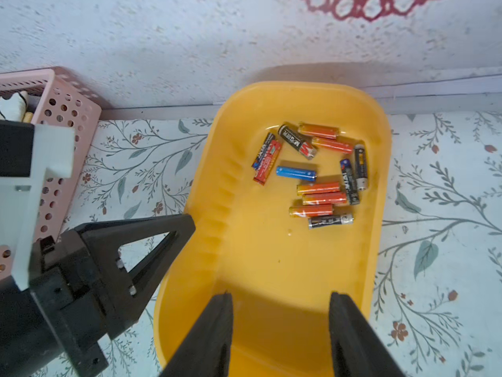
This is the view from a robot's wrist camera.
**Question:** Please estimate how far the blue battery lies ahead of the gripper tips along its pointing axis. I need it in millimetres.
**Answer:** 188 mm

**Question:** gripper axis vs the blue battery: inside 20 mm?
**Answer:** nope

